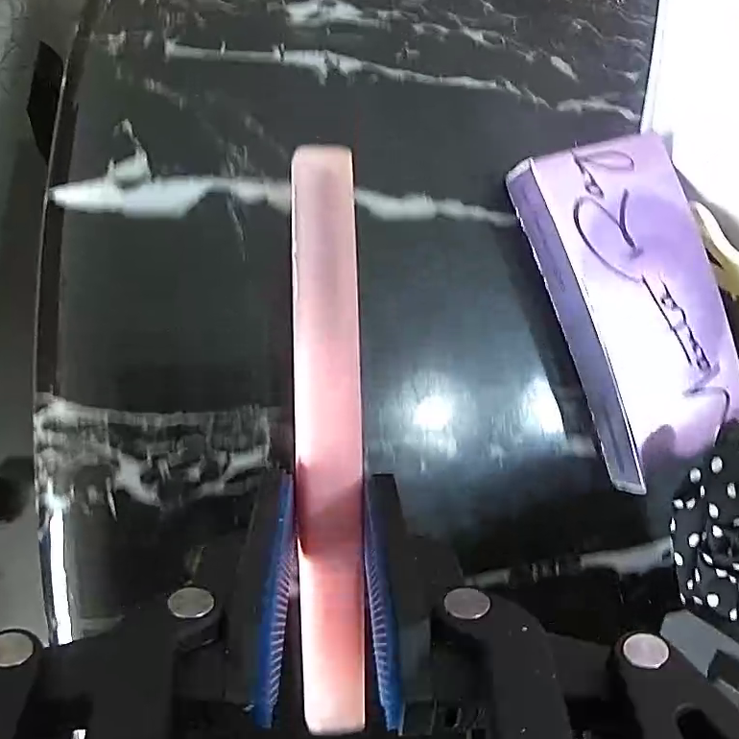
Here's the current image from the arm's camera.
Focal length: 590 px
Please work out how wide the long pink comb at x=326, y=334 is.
1.4 cm
